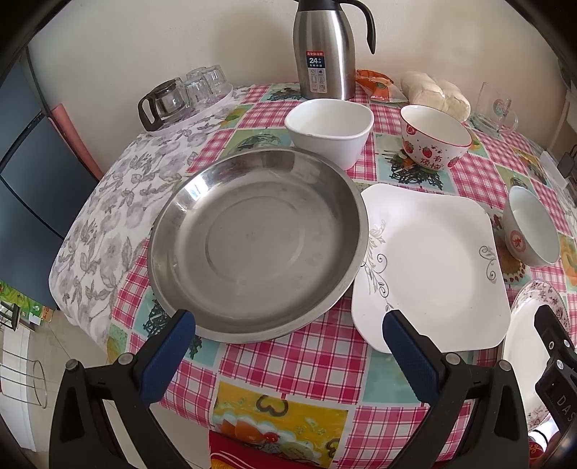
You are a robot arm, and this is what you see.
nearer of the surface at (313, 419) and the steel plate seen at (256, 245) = surface at (313, 419)
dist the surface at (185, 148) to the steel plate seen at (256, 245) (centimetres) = 29
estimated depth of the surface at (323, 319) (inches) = 7
